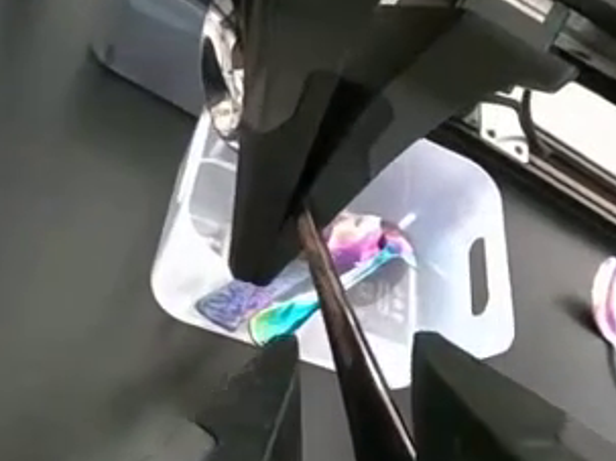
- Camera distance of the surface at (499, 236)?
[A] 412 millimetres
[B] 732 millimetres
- A
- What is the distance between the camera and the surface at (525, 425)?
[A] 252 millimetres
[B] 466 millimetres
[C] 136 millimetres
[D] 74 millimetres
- D
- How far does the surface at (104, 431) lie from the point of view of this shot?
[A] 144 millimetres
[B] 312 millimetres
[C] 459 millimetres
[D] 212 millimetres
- B
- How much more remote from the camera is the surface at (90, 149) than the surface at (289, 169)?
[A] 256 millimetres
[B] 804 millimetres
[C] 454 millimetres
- A
